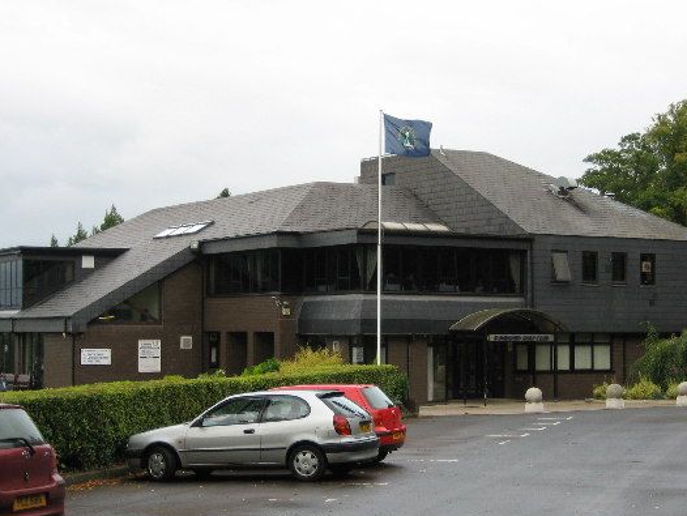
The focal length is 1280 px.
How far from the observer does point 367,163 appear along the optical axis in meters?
58.0

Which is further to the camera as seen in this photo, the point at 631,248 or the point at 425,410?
the point at 631,248

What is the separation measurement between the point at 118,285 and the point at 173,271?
2.40 meters

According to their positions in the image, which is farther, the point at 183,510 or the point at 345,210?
the point at 345,210

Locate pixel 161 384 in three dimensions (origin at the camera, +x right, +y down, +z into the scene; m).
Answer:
(-3.47, 2.41, 24.34)

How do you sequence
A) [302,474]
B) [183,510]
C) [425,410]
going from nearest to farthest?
[183,510] < [302,474] < [425,410]

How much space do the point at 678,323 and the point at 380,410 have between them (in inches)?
1233

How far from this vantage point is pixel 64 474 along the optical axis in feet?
68.8

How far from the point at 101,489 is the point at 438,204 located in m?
33.3

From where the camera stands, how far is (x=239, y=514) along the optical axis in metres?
16.7

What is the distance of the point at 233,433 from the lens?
68.1 ft

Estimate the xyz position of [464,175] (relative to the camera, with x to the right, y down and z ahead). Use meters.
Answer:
(4.85, -3.30, 51.60)

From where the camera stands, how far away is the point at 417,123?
135ft

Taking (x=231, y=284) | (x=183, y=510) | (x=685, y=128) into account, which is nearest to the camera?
(x=183, y=510)

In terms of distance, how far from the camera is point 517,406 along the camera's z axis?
4335 centimetres

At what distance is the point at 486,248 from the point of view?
47244 mm

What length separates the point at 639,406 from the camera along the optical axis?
43036 mm

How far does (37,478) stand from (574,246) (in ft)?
123

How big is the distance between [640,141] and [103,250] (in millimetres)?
37965

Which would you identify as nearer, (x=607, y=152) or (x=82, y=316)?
(x=82, y=316)

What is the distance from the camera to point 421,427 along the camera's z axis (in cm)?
3345

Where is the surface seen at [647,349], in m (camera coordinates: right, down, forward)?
(11.77, 3.54, 49.73)

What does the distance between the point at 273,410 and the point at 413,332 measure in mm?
23488
